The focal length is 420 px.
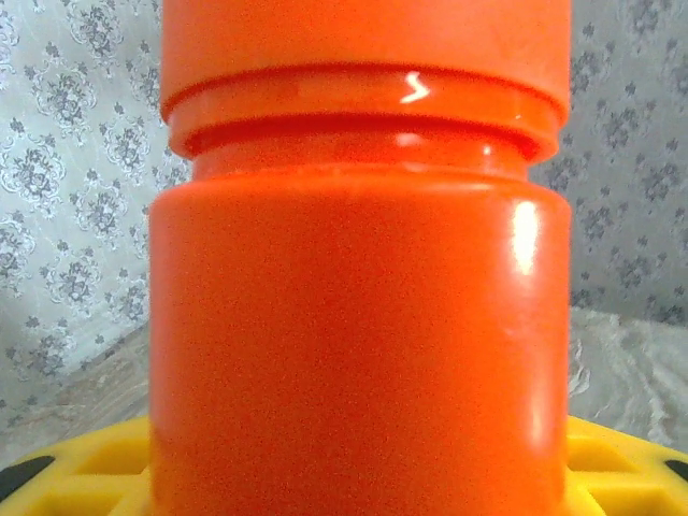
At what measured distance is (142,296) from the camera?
22.77 inches

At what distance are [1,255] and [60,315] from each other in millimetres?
93

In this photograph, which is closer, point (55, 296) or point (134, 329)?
point (55, 296)

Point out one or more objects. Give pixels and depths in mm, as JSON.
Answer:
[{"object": "bottle", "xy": [355, 302], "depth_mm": 45}]

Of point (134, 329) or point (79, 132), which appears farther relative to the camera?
point (134, 329)

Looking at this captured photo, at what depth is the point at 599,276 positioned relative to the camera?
612 millimetres

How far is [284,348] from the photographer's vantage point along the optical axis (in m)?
0.05

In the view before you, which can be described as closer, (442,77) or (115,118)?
(442,77)

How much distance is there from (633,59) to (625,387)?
378 millimetres

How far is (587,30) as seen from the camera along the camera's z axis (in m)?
0.50

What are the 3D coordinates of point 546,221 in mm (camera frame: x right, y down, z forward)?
(24, -4, 50)

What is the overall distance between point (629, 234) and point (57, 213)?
0.71m

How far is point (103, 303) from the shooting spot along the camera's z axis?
0.53m

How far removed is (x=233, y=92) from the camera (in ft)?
0.16

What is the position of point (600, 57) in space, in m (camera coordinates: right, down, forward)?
(0.305, -0.244, 0.506)

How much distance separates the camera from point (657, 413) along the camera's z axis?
1.342 feet

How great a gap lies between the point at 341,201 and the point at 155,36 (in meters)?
0.61

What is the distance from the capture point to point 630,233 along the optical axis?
0.57 metres
